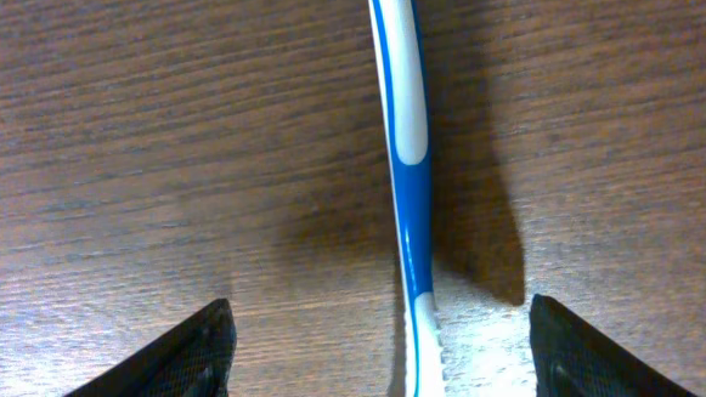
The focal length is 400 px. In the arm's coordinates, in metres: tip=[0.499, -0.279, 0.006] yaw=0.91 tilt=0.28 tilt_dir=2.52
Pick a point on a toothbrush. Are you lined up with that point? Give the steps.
Toothbrush: at (393, 20)
Spot straight below the gripper: (372, 302)
Gap right in the image ≈ 0.004 m
Gap up in the image ≈ 0.069 m
Image right, in the arm's axes = (cos(yaw), sin(yaw)) = (cos(0.91), sin(0.91)) = (0.614, 0.790)
Image up, in the arm's axes = (-sin(yaw), cos(yaw)) = (-0.790, 0.614)
Move = gap right × image right + gap up × image up = 0.004 × (0.614, 0.790) + 0.069 × (-0.790, 0.614) = (-0.052, 0.046) m
New position = tip + move = (0.499, -0.279) + (-0.052, 0.046) = (0.447, -0.233) m
Distance to move = √((-0.052)² + 0.046²) = 0.069 m
Lined up (within 0.02 m)? 0.069 ≥ 0.02, so no
